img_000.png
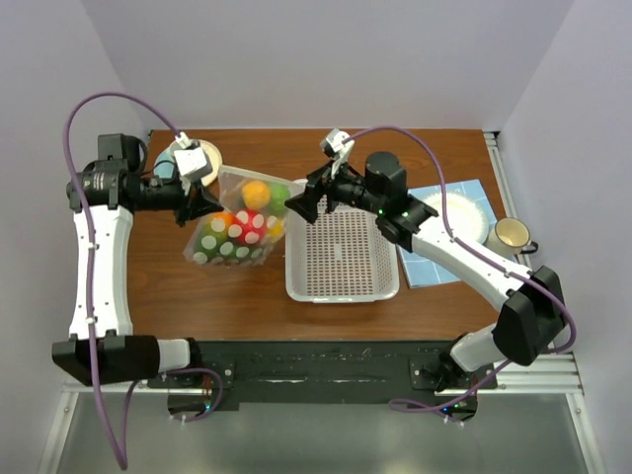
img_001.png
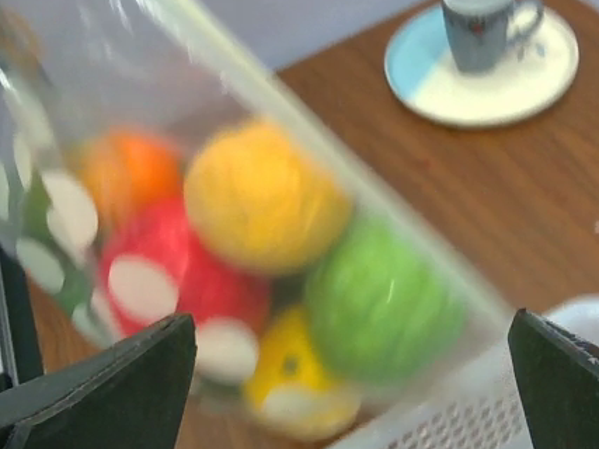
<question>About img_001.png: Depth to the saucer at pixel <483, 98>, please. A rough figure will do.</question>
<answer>57cm.</answer>
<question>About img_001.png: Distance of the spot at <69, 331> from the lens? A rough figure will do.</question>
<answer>54cm.</answer>
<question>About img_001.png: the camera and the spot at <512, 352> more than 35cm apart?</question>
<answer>No.</answer>
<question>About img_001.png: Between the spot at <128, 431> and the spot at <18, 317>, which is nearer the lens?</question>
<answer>The spot at <128, 431>.</answer>
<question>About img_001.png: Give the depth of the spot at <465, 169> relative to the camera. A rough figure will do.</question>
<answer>53cm.</answer>
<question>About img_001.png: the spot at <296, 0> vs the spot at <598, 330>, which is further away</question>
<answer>The spot at <296, 0>.</answer>
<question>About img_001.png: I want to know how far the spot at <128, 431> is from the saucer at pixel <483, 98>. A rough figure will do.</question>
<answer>54cm.</answer>
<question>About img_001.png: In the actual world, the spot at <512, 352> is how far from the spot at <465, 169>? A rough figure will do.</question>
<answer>42cm.</answer>
